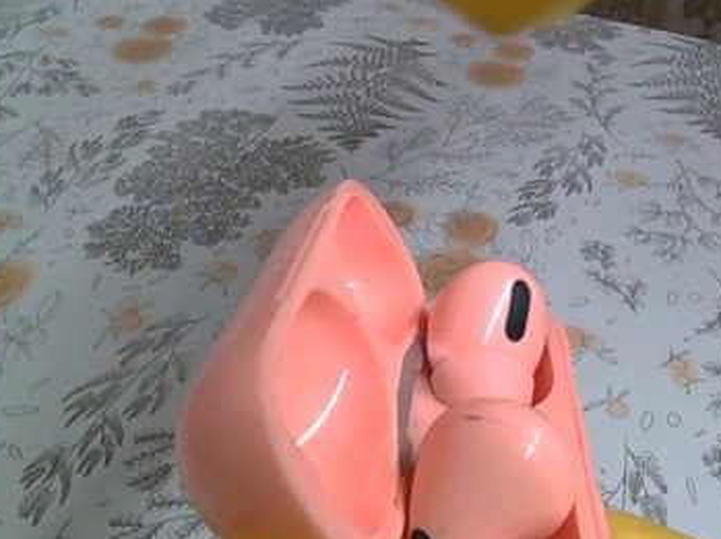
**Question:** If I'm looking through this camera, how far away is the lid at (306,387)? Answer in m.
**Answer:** 0.069m.

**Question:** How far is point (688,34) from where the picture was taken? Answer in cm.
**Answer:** Looks like 65.1cm.

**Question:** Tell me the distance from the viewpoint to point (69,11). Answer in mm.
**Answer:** Maybe 616mm.

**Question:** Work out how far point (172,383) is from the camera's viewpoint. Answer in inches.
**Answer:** Somewhere near 13.1in.

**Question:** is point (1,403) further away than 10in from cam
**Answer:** yep

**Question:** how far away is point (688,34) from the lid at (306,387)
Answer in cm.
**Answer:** 68.1cm

